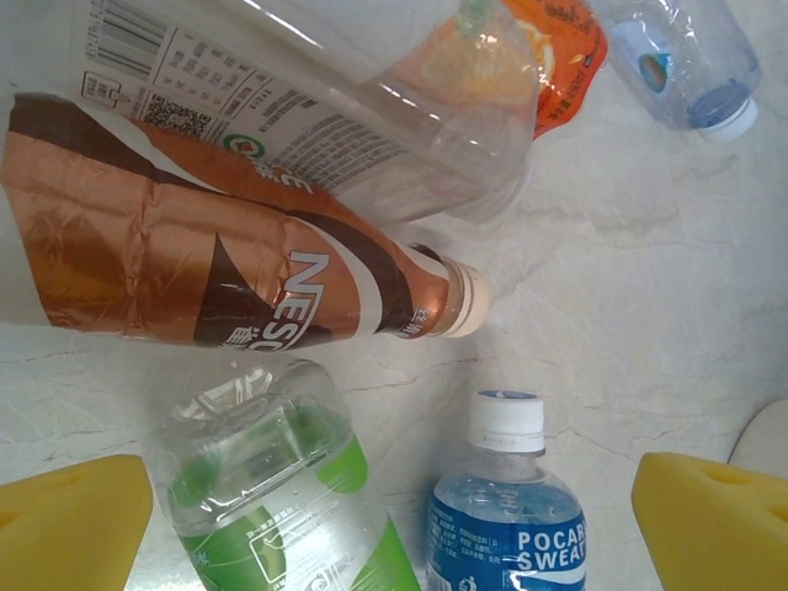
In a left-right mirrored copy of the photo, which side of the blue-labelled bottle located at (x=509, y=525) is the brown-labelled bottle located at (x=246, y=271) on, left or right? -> Right
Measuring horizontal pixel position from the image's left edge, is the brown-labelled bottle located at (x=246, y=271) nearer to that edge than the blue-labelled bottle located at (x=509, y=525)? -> Yes
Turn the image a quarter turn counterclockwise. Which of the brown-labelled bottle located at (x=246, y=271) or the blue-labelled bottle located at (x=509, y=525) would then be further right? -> The blue-labelled bottle
